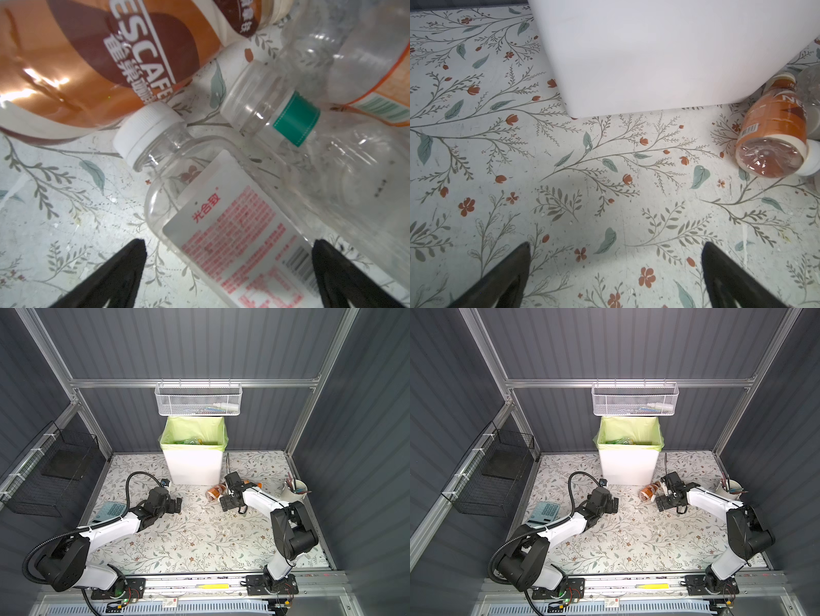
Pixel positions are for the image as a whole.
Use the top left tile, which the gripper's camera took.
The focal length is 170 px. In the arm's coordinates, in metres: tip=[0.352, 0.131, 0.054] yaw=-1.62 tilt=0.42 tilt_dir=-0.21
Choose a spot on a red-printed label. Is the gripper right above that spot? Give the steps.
Red-printed label: pixel (233, 226)
Spot straight below the gripper: (227, 248)
Gap right in the image ≈ 0.002 m
Gap up in the image ≈ 0.015 m
Image right, in the arm's axes = (cos(yaw), sin(yaw)) = (cos(-1.62), sin(-1.62)) = (-0.049, -0.999)
Image up, in the arm's axes = (-sin(yaw), cos(yaw)) = (0.999, -0.049)
Move = gap right × image right + gap up × image up = 0.002 × (-0.049, -0.999) + 0.015 × (0.999, -0.049) = (0.015, -0.003) m
New position = tip + move = (0.352, 0.131) + (0.015, -0.003) = (0.367, 0.128) m
Length of the move = √(0.015² + (-0.003)²) = 0.015 m
Lined up (within 0.02 m)? 0.015 < 0.02, so yes
